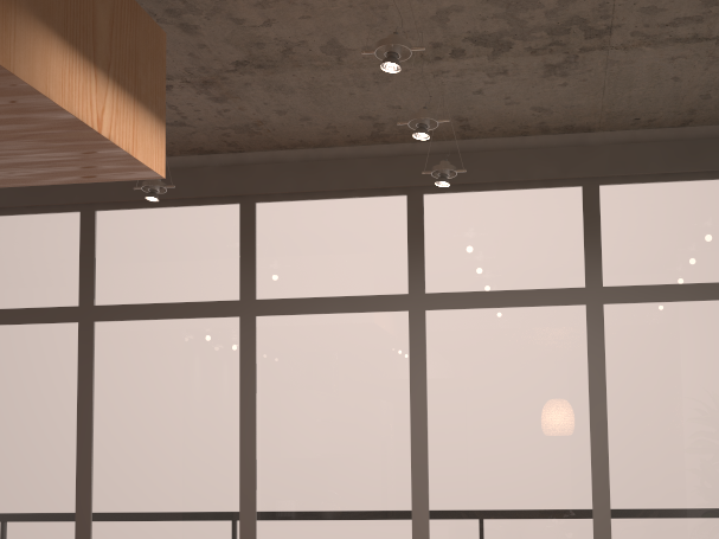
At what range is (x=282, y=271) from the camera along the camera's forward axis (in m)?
6.28

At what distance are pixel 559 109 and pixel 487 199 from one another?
72cm

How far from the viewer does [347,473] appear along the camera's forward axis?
6.00 metres

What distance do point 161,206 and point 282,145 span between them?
85 centimetres

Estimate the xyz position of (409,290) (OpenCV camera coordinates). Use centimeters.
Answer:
(29, 13, 611)

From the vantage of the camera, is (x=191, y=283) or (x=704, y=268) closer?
(x=704, y=268)

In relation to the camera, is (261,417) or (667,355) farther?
(261,417)

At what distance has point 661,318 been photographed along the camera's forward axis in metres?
5.81

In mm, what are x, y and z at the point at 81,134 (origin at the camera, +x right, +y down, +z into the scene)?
(-910, -438, 3516)

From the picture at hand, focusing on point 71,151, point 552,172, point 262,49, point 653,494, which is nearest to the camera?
point 71,151

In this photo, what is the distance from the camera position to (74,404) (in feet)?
21.0

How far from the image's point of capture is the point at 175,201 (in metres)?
6.48

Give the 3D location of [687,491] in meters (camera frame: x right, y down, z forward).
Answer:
(1.81, 1.22, 5.62)

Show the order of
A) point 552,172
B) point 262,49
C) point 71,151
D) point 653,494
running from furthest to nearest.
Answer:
point 552,172
point 653,494
point 262,49
point 71,151

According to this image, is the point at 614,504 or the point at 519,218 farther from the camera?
the point at 519,218

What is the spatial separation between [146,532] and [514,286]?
103 inches

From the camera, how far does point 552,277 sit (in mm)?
5968

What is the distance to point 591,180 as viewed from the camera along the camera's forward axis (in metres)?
6.02

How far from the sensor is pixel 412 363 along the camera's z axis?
603cm

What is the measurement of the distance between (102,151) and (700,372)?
3.58 metres

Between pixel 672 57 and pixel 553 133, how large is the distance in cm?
122

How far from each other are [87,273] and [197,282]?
707 millimetres

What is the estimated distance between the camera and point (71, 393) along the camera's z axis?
6402mm
